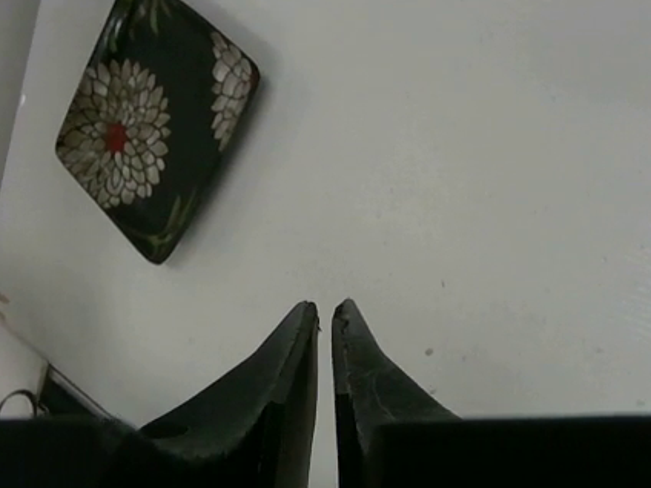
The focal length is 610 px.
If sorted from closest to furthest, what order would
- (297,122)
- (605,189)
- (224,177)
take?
(605,189) → (297,122) → (224,177)

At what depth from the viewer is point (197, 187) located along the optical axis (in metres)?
0.50

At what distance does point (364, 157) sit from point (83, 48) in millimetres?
343

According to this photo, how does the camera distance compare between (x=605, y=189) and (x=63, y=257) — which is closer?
(x=605, y=189)

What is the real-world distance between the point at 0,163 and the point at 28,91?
0.355 feet

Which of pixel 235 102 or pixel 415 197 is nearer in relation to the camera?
pixel 415 197

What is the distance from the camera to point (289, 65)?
0.46 m

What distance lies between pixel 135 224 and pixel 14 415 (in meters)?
0.30

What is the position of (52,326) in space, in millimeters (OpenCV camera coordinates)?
(-279, 84, 631)

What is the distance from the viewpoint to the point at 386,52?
415 millimetres

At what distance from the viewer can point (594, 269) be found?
34.2 cm

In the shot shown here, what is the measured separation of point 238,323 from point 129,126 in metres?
0.21

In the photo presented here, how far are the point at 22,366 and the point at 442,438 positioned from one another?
2.348 ft

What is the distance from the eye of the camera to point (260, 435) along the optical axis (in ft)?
0.23

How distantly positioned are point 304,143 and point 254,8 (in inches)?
4.81

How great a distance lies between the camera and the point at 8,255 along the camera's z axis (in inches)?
26.59

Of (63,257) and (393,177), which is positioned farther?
(63,257)

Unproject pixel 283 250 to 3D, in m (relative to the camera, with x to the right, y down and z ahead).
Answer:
(-0.032, 0.005, 0.467)

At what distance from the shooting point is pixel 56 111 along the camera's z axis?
0.62 meters

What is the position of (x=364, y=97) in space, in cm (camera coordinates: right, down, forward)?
(2.8, -10.3, 42.6)

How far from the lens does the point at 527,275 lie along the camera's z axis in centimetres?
36.4

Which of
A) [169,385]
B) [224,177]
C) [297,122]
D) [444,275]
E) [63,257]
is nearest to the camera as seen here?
[444,275]

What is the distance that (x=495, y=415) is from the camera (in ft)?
1.24
